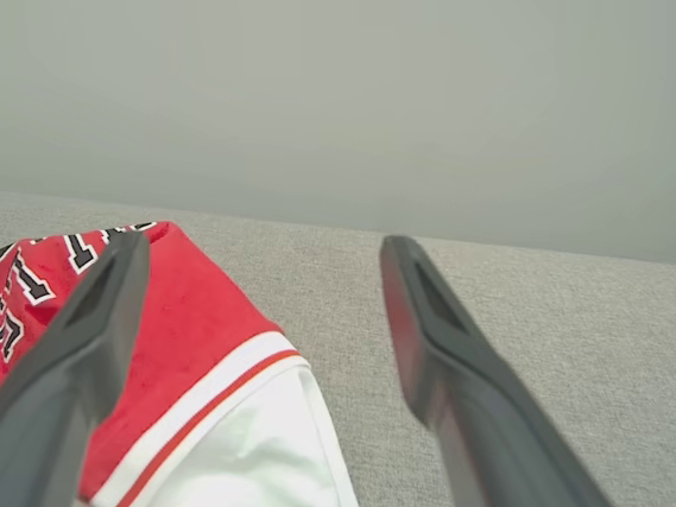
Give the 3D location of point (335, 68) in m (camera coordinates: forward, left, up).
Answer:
(0.610, 0.002, 0.197)

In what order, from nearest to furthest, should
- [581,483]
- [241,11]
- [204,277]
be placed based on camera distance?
[581,483], [204,277], [241,11]

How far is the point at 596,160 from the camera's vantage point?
2.068 feet

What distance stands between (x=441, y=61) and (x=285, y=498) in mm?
489

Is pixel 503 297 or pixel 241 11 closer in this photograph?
pixel 503 297

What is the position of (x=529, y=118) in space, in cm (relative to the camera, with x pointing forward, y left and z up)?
(61.4, -19.1, 13.9)

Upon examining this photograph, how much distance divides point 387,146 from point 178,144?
0.249 meters

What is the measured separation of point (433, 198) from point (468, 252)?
0.664ft

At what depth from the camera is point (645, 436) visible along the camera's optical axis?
319 mm

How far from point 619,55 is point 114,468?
1.874 feet

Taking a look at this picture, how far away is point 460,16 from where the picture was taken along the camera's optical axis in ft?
1.872

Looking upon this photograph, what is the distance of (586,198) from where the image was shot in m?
0.652

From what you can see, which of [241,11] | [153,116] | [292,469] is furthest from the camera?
[153,116]

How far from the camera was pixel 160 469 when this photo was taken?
0.650 ft

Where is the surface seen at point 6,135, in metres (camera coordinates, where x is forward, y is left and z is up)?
(0.707, 0.441, 0.155)

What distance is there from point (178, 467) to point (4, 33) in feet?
2.134

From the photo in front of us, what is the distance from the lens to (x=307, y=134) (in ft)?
2.138

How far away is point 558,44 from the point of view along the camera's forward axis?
22.62 inches

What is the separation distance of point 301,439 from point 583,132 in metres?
0.507

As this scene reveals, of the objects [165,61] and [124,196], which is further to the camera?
[124,196]

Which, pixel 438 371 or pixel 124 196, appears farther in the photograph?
pixel 124 196

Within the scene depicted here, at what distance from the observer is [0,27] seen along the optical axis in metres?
0.630

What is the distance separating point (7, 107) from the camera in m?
0.684
